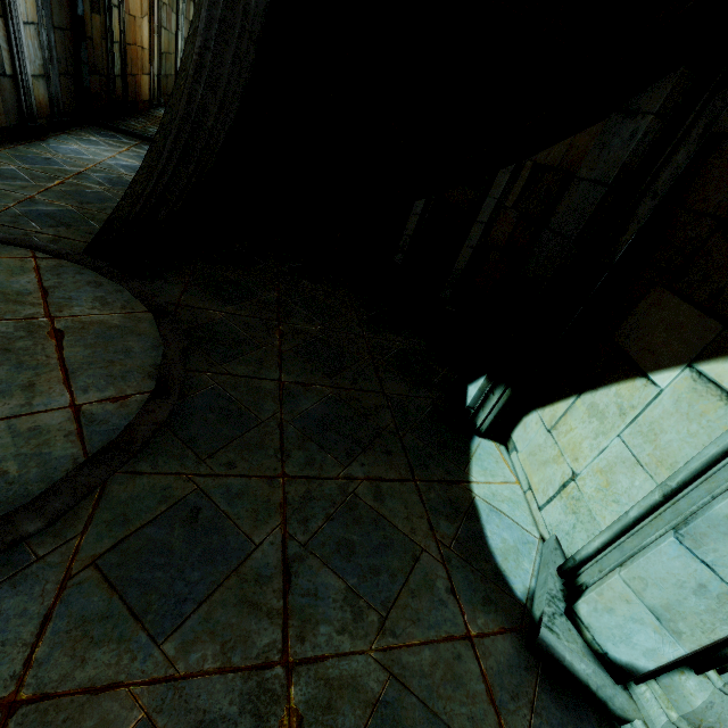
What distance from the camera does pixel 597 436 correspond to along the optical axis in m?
2.33

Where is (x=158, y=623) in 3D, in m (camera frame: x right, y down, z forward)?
(-0.86, 1.09, 1.53)

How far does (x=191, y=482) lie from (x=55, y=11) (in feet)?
28.3

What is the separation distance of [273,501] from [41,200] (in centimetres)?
468

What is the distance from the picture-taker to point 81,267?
3.40 meters

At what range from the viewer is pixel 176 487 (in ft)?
6.64

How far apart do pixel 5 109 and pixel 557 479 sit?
8.24 metres

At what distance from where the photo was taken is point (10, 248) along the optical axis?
3301 mm

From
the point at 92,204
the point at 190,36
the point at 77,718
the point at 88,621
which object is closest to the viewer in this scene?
the point at 77,718

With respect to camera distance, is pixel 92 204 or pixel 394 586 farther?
pixel 92 204

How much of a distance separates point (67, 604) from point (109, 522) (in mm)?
358

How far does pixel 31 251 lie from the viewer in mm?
3357

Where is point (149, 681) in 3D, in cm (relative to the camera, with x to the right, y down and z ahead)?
(-82, 121, 139)

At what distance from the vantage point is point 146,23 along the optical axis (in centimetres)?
1022

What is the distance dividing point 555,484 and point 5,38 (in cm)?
854

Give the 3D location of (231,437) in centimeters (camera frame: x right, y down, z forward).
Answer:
(-88, 49, 241)

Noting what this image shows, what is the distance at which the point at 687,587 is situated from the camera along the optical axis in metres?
1.53

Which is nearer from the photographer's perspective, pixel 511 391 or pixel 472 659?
pixel 472 659

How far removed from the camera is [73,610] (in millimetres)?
1482

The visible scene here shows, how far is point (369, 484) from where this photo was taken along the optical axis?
246 centimetres

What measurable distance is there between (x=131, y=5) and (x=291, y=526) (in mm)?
13186

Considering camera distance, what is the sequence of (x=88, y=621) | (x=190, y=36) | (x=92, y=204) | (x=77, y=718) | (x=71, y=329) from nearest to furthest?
(x=77, y=718)
(x=88, y=621)
(x=190, y=36)
(x=71, y=329)
(x=92, y=204)

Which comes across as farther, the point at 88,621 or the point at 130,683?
the point at 88,621
